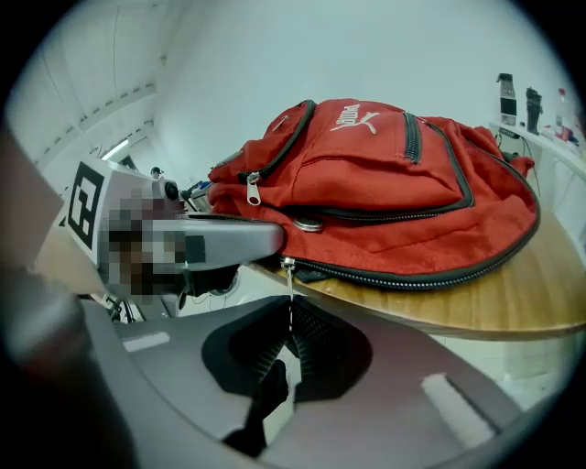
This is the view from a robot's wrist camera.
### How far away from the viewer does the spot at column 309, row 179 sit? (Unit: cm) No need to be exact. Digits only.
12

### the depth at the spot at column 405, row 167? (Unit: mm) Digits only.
86

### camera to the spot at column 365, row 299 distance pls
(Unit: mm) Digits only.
82

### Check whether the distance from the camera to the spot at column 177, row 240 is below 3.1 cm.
No.

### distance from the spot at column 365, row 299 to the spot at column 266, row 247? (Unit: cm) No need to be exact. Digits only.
8

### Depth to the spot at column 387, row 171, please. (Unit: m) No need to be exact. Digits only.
0.09

